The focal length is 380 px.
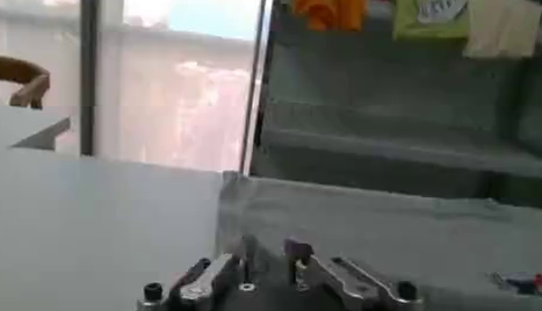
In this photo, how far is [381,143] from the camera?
3.592 ft

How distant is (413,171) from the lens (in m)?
1.479

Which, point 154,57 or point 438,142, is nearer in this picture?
point 438,142

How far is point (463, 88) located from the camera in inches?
57.00

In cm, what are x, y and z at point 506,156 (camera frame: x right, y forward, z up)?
(69.5, 117.5, -0.2)

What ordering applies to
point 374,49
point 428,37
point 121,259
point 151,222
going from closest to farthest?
point 121,259
point 151,222
point 428,37
point 374,49

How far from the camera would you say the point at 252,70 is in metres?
1.547

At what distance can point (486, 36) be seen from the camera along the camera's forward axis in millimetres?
1019

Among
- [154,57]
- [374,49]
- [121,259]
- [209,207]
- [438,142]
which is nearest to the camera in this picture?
[121,259]

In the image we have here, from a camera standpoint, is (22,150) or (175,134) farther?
(175,134)

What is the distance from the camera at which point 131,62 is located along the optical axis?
5.153ft

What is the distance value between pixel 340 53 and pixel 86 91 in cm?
105.8

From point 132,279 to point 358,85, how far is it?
4.146ft

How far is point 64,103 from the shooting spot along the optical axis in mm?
1618

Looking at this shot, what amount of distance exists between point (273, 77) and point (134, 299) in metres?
1.201

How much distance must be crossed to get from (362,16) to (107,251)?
0.881m

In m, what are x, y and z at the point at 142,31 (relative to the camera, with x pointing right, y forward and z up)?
(-0.531, 1.540, 0.509)

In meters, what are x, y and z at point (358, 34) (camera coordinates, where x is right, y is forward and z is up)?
(0.304, 1.368, 0.426)

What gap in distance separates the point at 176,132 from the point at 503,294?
146.0cm

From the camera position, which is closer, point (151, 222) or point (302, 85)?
point (151, 222)

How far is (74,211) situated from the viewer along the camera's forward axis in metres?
0.359

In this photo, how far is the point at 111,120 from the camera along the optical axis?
5.366 ft

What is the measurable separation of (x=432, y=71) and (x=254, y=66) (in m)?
0.644
